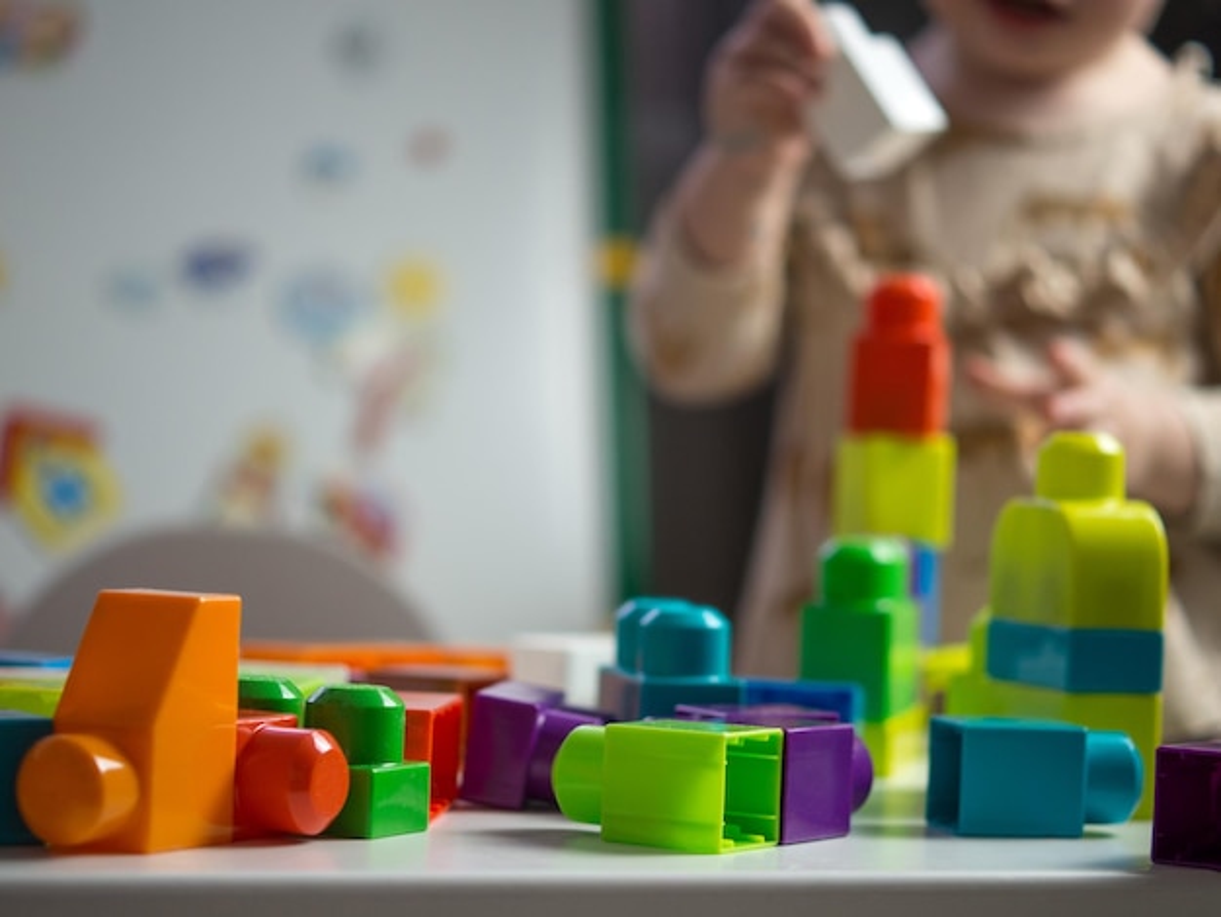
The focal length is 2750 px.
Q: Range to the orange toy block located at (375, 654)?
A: 96.6 cm.
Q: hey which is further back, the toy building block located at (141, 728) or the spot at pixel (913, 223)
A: The spot at pixel (913, 223).
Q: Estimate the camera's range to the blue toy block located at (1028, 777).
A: 78.1 cm.
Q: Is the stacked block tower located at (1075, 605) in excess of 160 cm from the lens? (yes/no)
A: No.
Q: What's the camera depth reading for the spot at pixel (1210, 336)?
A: 142.0 cm.
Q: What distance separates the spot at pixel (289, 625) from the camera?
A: 137.2 cm.
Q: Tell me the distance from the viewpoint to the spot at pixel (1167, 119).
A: 140.2 cm.
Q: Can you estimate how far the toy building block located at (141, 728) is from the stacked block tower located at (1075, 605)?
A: 29.4 cm.
